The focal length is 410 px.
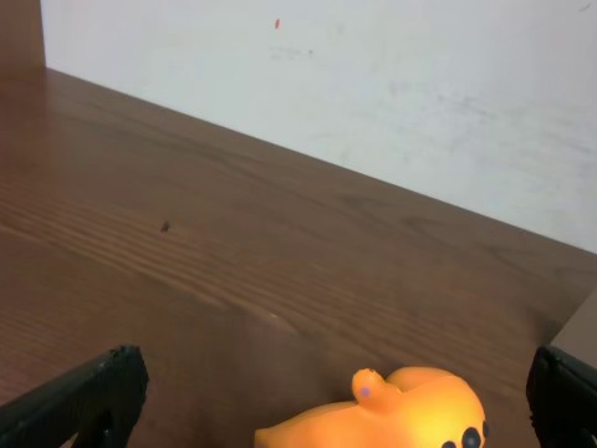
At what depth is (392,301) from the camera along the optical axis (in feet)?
1.252

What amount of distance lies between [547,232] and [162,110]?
0.617 meters

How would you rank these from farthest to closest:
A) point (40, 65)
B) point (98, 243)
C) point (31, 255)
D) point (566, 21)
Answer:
point (40, 65)
point (566, 21)
point (98, 243)
point (31, 255)

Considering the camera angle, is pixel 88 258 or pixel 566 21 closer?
pixel 88 258

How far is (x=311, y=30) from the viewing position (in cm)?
53.4

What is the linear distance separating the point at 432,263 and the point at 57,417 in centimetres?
42.8

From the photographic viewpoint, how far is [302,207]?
19.28 inches

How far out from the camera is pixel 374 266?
0.422 meters

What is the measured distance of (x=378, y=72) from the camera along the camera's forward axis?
53.7 centimetres

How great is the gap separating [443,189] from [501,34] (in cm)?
21.8

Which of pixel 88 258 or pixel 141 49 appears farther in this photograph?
pixel 141 49

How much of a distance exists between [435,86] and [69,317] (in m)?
0.483

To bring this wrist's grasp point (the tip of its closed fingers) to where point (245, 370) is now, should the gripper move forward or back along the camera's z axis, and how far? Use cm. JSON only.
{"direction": "forward", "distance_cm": 19.0}

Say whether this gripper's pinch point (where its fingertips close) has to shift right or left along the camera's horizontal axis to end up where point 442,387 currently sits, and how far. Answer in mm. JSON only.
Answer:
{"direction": "right", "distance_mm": 77}

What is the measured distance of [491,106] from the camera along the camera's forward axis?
1.700 feet

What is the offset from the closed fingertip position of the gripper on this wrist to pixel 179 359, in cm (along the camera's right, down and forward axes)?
(-8.7, 5.8, 18.6)

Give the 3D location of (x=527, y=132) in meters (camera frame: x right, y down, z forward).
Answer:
(0.311, -0.124, 0.521)

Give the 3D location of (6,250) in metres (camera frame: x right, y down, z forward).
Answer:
(-0.225, 0.021, 0.329)

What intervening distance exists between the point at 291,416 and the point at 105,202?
0.912 feet

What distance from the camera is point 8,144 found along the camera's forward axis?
45.6cm

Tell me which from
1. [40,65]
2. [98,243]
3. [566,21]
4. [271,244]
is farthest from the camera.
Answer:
[40,65]

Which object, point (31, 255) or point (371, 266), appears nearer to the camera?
point (31, 255)

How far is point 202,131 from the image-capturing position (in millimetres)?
607

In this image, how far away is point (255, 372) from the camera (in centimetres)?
28.5

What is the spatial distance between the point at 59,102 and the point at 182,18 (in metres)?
0.203

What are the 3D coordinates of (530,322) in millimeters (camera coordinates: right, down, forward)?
(242, 103, 401)

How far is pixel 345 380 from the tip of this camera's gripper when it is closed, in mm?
218
